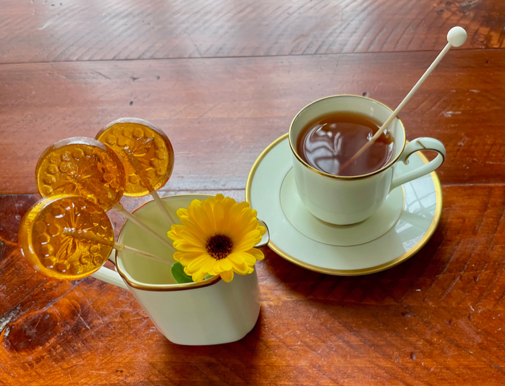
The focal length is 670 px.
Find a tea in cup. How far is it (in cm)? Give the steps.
Pixel: (337, 147)
Endpoints: (293, 163), (444, 149)
Span in pixels = √((444 − 293)² + (163 − 149)²) = 152 px
Physical span ≈ 11.9 cm
Depth = focal length × physical span / span in pixels = 670 × 11.9 / 152 = 52.5 cm
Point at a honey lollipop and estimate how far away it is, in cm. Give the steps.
Pixel: (63, 241)
Endpoints: (19, 228), (169, 262)
Span in pixels = √((169 − 19)² + (262 − 228)²) = 154 px
Physical span ≈ 8.7 cm
Depth = focal length × physical span / span in pixels = 670 × 8.7 / 154 = 37.9 cm
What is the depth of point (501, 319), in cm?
48.3
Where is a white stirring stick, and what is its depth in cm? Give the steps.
Pixel: (453, 41)
Endpoints: (340, 170), (463, 29)
Span in pixels = √((463 − 340)² + (170 − 29)²) = 187 px
Physical span ≈ 12.3 cm
Depth = focal length × physical span / span in pixels = 670 × 12.3 / 187 = 44.1 cm
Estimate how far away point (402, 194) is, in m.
0.549
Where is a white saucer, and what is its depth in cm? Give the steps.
Pixel: (345, 240)
Endpoints: (247, 199), (433, 233)
Span in pixels = √((433 − 247)² + (233 − 199)²) = 189 px
Physical span ≈ 15.0 cm
Depth = focal length × physical span / span in pixels = 670 × 15.0 / 189 = 53.2 cm
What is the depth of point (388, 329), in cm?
48.6
